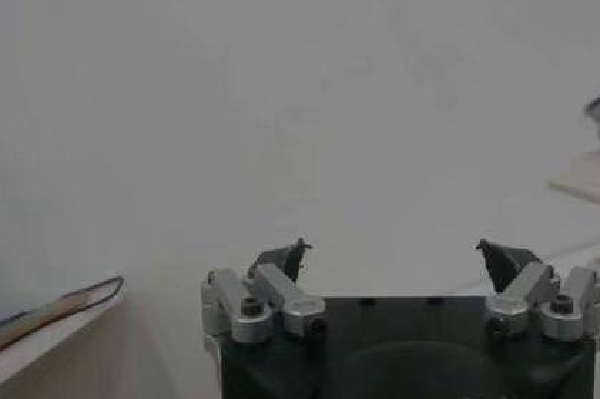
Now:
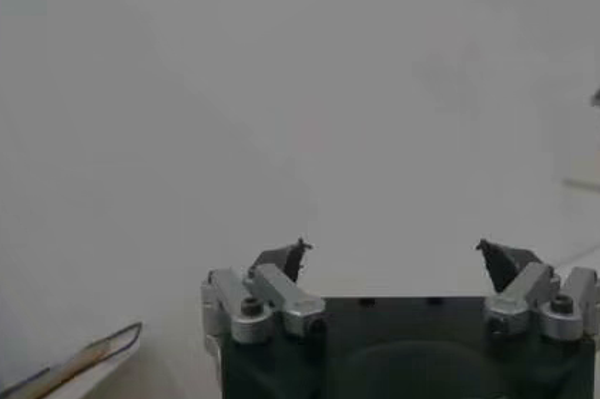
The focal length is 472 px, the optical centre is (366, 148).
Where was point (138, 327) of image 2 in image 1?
[120, 281]
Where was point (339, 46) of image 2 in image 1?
[345, 27]
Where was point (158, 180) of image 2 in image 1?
[153, 140]
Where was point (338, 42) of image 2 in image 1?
[344, 23]
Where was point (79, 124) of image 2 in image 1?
[78, 76]
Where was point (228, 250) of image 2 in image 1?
[215, 215]
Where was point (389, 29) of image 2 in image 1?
[396, 16]
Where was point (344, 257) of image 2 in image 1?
[327, 234]
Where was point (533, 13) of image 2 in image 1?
[538, 17]
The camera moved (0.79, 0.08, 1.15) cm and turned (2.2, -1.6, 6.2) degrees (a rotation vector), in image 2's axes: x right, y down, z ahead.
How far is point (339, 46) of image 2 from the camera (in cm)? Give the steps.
Same point in image 1: (345, 27)
Lens distortion: small
Corrected for the turn = (345, 27) rotated by (-2.2, 1.6, -6.2) degrees = (346, 48)
Parallax in x = 346 − 339 = 7 px, too small to triangulate
Estimated depth ≈ 58.2 cm
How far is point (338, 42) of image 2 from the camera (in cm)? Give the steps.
Same point in image 1: (344, 23)
Lens distortion: small
Corrected for the turn = (344, 23) rotated by (-2.2, 1.6, -6.2) degrees = (345, 45)
Parallax in x = 345 − 338 = 7 px, too small to triangulate
Estimated depth ≈ 58.2 cm
